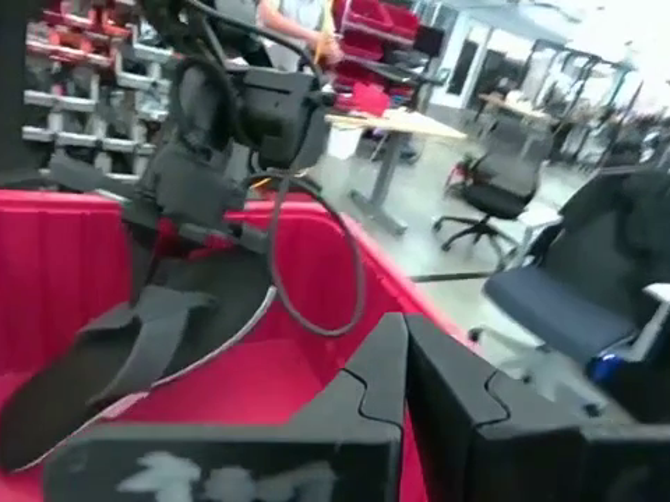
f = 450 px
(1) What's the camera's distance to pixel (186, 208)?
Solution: 36.8 centimetres
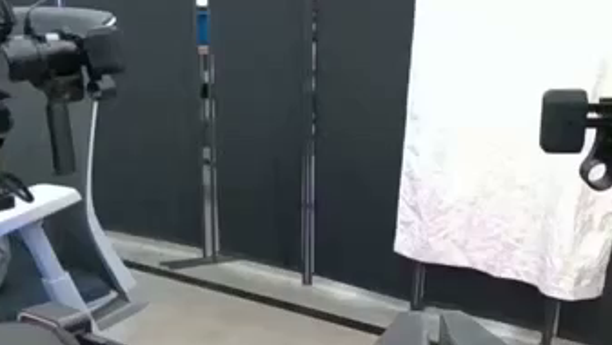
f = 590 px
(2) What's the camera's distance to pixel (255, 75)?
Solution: 265.1 centimetres
